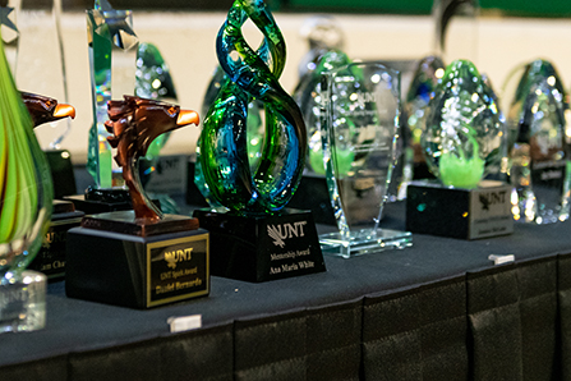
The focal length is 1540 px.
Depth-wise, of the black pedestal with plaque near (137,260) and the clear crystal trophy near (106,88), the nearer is the black pedestal with plaque.
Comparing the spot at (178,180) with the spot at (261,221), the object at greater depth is the spot at (178,180).
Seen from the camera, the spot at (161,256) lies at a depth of 1.25 metres.
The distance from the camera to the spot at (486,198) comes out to 1.61 metres.
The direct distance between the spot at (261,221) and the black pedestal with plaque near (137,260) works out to 0.16 metres.
